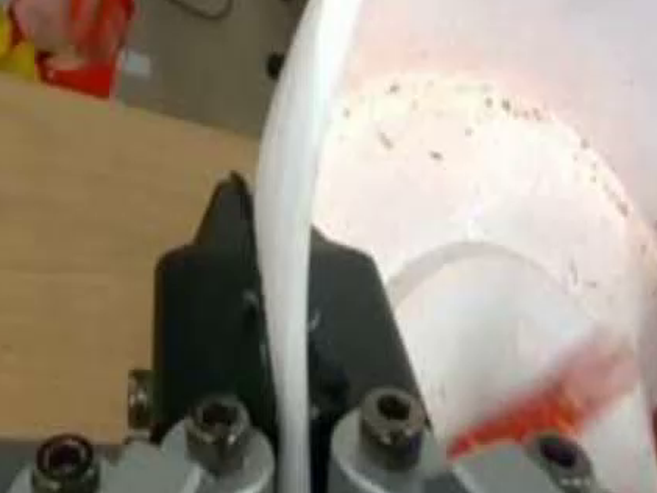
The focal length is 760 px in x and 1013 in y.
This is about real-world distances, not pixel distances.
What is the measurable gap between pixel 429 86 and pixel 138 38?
6.267 feet

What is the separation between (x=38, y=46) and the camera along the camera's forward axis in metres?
1.509

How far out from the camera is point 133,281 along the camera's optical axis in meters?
0.605

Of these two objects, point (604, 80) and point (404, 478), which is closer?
point (404, 478)

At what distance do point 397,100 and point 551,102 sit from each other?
4.9 cm

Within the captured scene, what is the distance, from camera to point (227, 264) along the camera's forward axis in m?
0.125

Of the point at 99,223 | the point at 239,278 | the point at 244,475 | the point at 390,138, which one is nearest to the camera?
the point at 244,475

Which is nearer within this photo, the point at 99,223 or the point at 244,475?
the point at 244,475

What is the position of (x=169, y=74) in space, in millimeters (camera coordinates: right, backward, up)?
(-430, -2016, 351)

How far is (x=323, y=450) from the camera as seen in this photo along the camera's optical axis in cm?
11.0

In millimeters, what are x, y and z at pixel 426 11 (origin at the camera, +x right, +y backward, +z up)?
(24, -204, 46)

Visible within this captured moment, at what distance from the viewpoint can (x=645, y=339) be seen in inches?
9.38

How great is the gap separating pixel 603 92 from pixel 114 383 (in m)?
0.405

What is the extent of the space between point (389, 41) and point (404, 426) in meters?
0.118

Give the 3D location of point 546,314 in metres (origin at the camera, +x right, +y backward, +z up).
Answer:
(0.058, -0.221, -0.014)

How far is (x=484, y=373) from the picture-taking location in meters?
0.208

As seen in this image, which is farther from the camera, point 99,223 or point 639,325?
point 99,223

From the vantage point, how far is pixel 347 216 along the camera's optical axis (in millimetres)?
202

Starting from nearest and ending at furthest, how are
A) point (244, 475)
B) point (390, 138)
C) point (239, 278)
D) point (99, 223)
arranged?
point (244, 475) → point (239, 278) → point (390, 138) → point (99, 223)

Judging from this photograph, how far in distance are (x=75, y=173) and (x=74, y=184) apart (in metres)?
0.011

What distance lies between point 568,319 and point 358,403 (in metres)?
0.129

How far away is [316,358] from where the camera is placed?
0.116 m

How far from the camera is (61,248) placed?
0.579 m
